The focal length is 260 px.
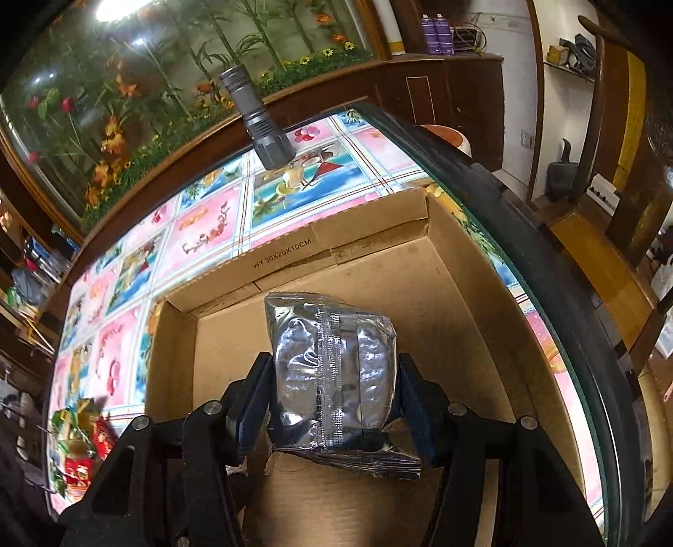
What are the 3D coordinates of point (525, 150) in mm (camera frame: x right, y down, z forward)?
(1032, -746, 931)

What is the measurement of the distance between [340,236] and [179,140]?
117.0cm

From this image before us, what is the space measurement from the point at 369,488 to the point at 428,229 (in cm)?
15.7

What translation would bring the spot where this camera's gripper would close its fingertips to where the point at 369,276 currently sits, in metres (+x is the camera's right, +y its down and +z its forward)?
(0.023, -0.045, 0.035)

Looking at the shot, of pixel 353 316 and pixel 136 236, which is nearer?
pixel 353 316

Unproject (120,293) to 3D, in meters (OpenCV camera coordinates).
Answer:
(-0.322, 0.004, 0.295)

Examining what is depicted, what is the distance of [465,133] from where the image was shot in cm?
98.7

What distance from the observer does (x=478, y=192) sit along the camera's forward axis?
179 mm

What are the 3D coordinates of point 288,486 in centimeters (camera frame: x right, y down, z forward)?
(-2.3, 10.3, 10.6)

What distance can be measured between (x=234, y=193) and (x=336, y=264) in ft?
0.717

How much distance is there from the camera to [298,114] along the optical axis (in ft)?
2.967

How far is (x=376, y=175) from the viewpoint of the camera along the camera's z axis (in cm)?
23.0

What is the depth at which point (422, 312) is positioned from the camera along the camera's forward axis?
140mm

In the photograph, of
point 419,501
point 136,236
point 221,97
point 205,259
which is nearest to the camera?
point 419,501

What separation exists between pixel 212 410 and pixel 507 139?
5.413 feet

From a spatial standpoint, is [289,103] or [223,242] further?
[289,103]

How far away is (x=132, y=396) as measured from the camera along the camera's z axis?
0.579 ft

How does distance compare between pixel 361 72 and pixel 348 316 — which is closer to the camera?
pixel 348 316

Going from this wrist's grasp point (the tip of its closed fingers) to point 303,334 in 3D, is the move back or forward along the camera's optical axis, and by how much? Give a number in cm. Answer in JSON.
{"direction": "back", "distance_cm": 1.9}

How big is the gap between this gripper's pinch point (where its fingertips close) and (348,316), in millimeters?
30

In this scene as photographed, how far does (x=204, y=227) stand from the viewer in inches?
11.19

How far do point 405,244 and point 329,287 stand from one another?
2.33 inches

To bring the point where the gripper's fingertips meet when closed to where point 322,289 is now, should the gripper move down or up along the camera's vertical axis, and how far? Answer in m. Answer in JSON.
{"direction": "up", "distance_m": 0.037}

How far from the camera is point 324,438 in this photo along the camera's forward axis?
0.287ft

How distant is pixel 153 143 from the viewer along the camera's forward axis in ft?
2.726

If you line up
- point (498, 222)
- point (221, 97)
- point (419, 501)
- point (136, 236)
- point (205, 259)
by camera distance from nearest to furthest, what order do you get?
1. point (419, 501)
2. point (498, 222)
3. point (205, 259)
4. point (136, 236)
5. point (221, 97)

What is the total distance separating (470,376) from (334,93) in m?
1.160
